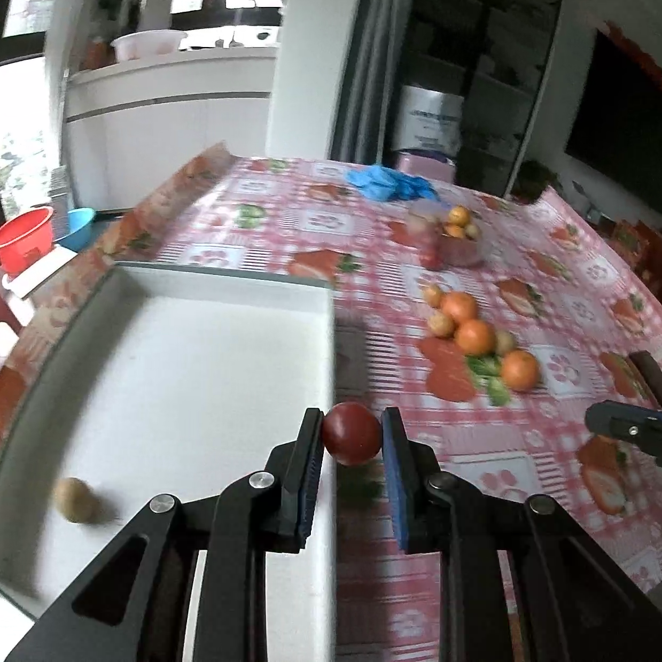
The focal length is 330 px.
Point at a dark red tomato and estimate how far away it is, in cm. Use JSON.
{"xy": [351, 433], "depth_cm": 10.9}
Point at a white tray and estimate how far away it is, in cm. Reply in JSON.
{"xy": [222, 282], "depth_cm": 27.0}
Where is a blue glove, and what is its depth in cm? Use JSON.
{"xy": [392, 183], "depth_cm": 54.4}
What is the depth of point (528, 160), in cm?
176.4
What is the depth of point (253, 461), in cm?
18.5
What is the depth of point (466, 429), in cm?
23.3
